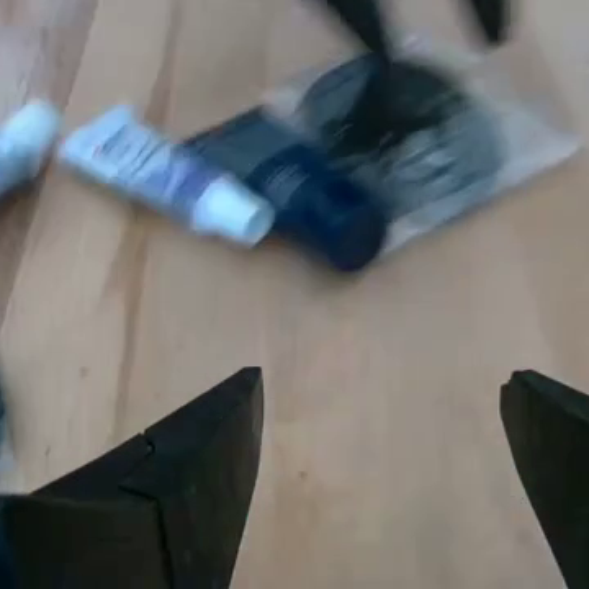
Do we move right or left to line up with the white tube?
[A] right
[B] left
B
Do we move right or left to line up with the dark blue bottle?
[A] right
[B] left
B
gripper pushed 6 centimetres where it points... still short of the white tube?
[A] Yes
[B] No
A
